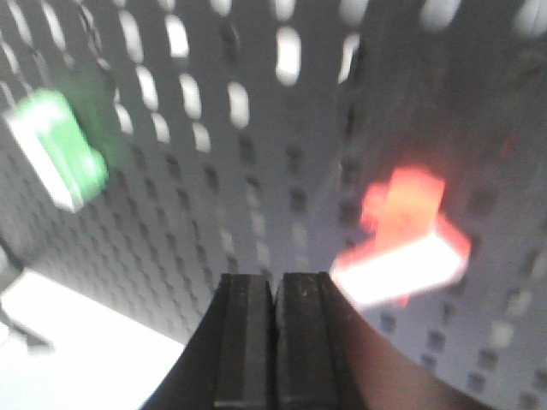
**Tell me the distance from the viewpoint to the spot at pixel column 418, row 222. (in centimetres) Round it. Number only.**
13

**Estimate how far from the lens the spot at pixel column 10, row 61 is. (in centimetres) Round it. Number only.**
17

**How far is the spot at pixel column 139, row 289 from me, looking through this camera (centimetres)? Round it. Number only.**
25

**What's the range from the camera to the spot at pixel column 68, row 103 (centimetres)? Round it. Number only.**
17

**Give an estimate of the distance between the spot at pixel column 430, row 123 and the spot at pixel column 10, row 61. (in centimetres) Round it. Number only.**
16

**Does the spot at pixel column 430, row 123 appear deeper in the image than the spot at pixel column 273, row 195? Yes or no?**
no

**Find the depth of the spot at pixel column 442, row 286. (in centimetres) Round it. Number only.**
15

